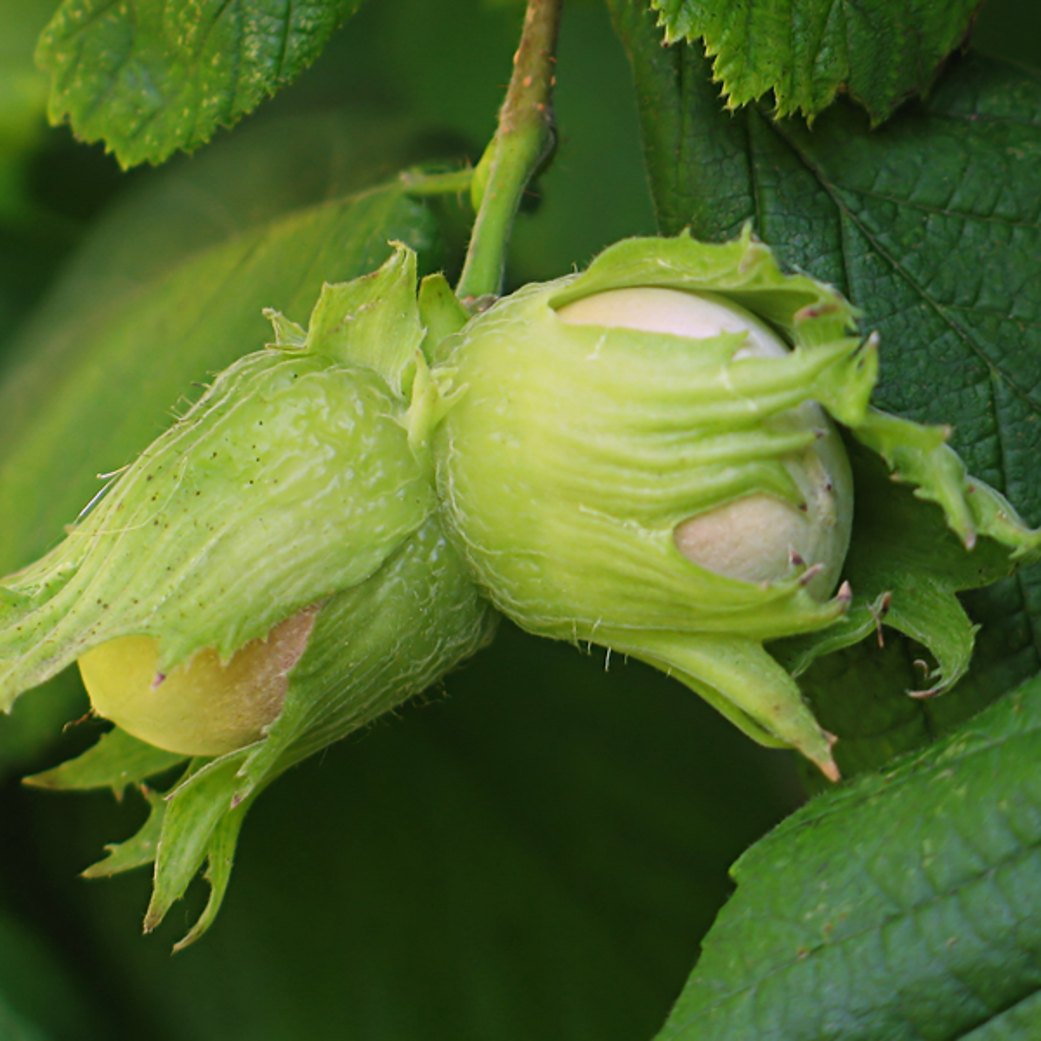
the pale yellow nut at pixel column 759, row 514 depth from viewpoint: 0.080 metres.
